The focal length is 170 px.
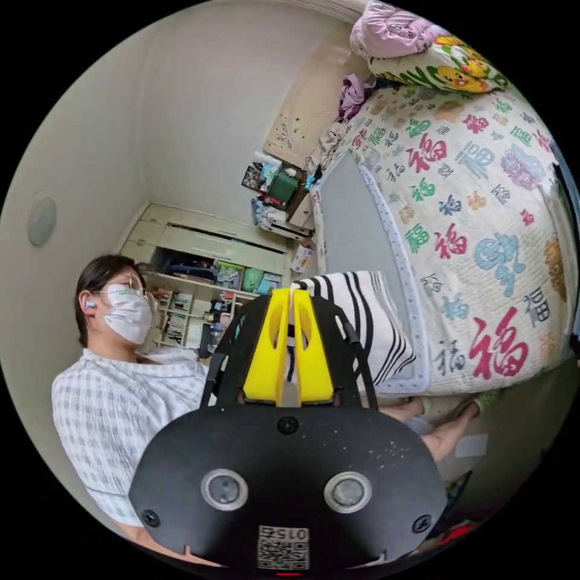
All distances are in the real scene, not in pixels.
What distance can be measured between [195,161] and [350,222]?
227.9 cm

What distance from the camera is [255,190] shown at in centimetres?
212.5

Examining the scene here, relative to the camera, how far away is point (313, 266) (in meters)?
2.187

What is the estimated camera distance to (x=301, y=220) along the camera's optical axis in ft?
6.454

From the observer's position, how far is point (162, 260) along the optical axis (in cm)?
214.5

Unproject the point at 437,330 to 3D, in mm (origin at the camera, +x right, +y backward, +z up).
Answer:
(421, -380, -103)

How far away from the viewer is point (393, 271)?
0.558 meters

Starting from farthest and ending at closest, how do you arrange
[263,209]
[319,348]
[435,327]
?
[263,209] → [435,327] → [319,348]

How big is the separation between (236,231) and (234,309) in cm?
131.7

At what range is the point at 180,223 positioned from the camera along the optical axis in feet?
7.528

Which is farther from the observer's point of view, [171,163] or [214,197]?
[214,197]

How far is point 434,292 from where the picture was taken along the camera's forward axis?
1.335 feet

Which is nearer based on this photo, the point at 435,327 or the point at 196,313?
the point at 435,327

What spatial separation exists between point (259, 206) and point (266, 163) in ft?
1.873

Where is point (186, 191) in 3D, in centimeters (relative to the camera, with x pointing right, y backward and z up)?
(-162.3, -206.7, 159.7)

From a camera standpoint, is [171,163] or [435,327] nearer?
[435,327]

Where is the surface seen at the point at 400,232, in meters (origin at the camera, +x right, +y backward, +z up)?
(0.424, -0.557, 0.238)

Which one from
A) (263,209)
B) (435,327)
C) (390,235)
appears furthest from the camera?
(263,209)

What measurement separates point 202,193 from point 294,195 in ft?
4.849

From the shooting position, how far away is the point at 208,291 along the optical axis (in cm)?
239.9

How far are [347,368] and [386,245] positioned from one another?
0.684 m

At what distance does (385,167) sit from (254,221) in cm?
197.5

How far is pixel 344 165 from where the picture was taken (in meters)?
1.012
